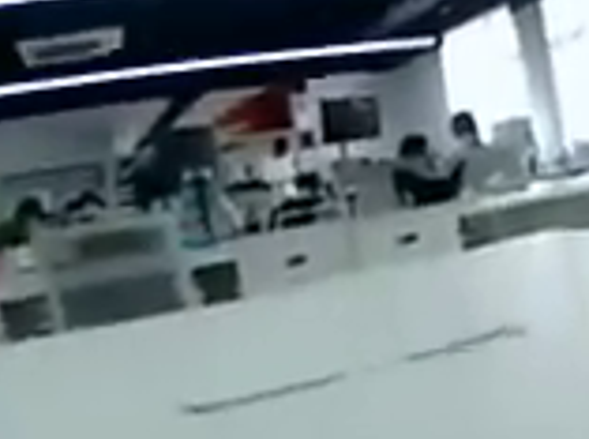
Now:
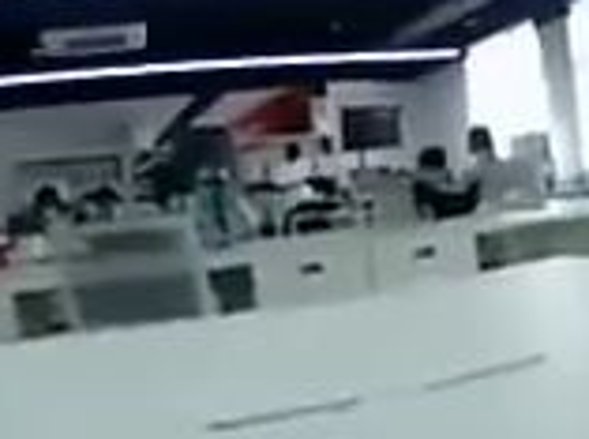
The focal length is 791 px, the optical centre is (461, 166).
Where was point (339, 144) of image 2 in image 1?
[320, 137]
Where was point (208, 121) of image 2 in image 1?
[189, 123]
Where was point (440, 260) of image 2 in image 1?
[423, 245]
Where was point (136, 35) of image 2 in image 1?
[112, 40]
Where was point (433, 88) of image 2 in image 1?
[410, 77]
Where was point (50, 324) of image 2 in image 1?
[37, 330]
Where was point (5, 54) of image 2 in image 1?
out of view
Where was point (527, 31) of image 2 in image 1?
[502, 16]
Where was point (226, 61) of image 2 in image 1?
[204, 62]
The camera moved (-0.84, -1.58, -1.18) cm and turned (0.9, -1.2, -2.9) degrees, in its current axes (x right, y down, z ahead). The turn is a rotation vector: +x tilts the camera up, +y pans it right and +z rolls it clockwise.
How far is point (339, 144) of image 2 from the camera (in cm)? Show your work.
In image 1: (320, 137)
Lens distortion: small
With the camera's turn undone = (320, 137) rotated by (-0.9, 1.2, 2.9) degrees = (338, 143)
Shift in x = 338 − 339 = -1 px, too small to triangulate
Depth ≈ 600.1 cm
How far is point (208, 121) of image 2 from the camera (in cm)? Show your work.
In image 1: (189, 123)
Lens distortion: too large to triangulate
Depth ≈ 642.3 cm
